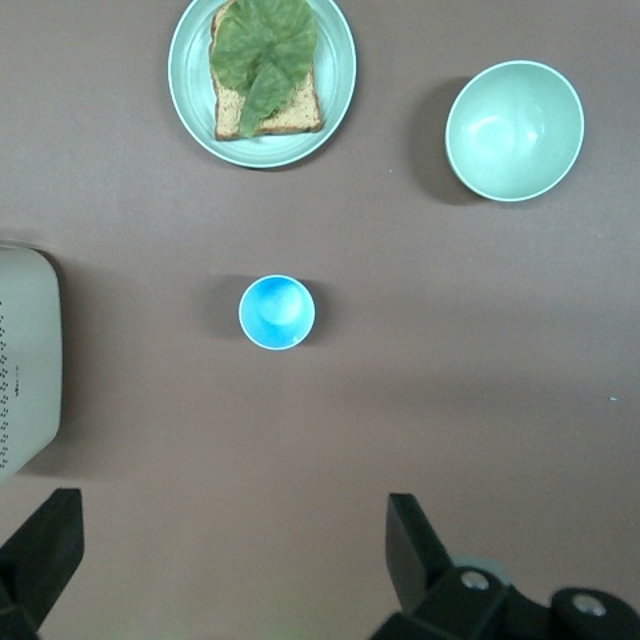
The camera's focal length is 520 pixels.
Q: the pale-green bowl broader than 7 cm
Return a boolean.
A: true
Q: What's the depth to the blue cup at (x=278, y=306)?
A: It's 60.1 cm away.
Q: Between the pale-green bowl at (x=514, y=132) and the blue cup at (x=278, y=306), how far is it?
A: It's about 31.6 cm.
